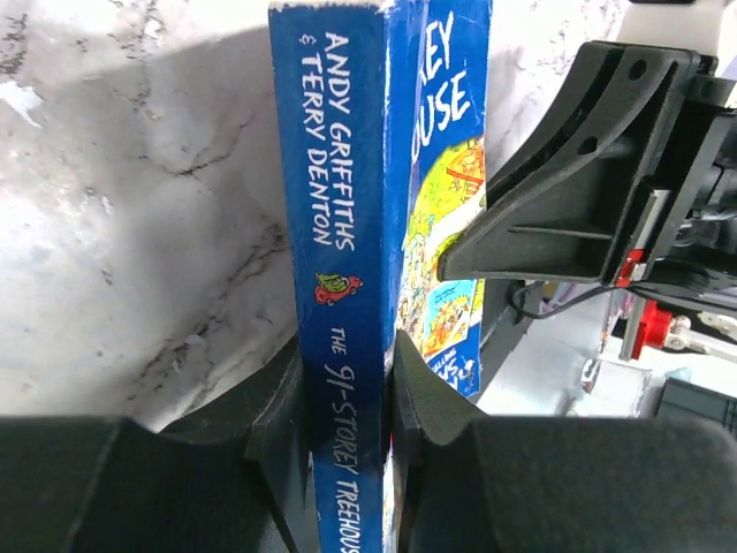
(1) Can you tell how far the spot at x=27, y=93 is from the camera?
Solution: Depth: 9.4 cm.
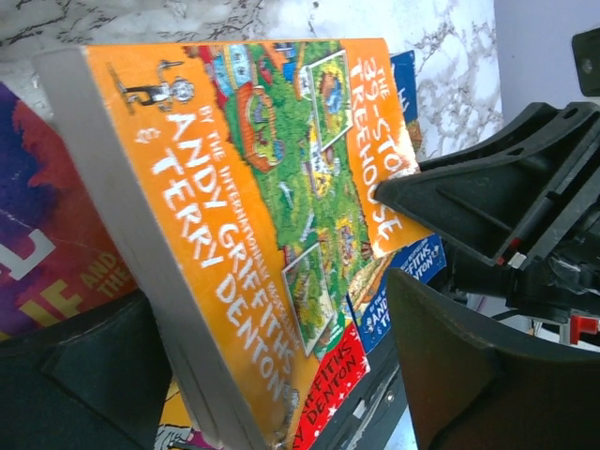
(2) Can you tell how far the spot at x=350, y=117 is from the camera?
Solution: Depth: 19.0 cm.
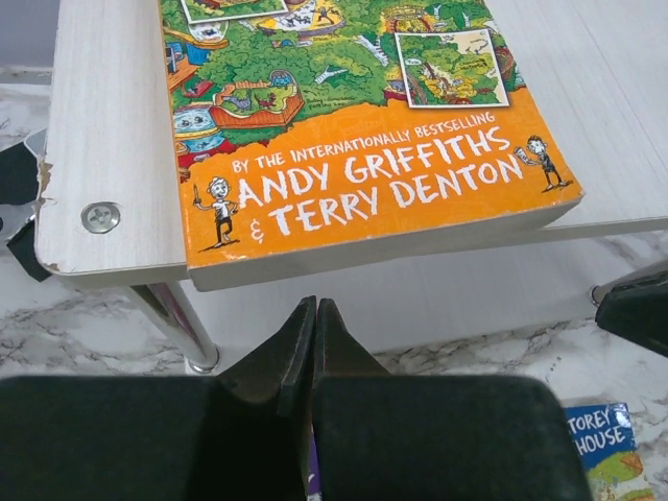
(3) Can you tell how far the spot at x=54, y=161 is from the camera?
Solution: Depth: 14.2 cm.
